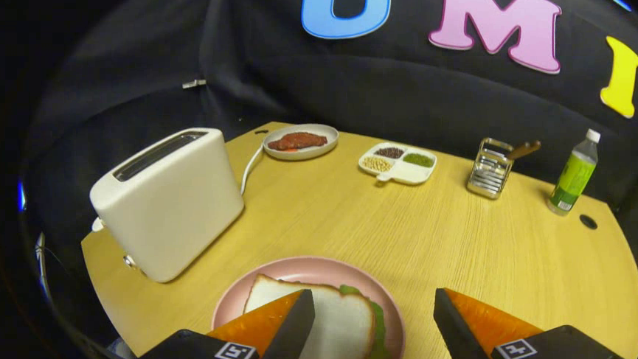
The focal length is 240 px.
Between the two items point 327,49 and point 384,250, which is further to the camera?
point 327,49

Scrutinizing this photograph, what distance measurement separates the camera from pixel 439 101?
1.777 feet

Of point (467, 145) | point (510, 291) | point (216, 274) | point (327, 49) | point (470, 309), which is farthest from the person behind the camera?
point (327, 49)

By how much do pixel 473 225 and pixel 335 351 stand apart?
297mm

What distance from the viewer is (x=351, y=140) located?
25.79 inches

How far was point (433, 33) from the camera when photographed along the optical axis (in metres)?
0.449

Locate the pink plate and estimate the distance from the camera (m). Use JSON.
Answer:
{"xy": [312, 273], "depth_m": 0.255}

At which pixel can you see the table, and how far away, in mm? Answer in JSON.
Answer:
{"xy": [474, 243], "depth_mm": 283}

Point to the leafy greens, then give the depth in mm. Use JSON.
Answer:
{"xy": [378, 339], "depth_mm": 171}

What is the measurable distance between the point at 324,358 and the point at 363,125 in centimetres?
67.4

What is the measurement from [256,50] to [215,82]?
272 mm

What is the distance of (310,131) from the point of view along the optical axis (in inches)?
27.33

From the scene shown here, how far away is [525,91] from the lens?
0.391m

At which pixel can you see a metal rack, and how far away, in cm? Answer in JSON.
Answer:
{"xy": [490, 169], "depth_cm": 37.5}

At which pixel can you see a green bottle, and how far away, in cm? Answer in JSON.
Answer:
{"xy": [574, 177], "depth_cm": 26.4}

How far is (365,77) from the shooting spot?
2.029 ft

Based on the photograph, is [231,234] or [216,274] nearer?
[216,274]

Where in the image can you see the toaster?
(168, 206)

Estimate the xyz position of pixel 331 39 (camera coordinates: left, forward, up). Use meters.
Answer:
(-0.006, 0.604, 0.476)

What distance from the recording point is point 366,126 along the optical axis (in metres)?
0.703

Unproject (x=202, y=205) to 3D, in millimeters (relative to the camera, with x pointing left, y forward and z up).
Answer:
(163, 305, -35)

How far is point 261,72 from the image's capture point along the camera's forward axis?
80.8 centimetres

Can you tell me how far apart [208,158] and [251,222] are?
5.35 inches
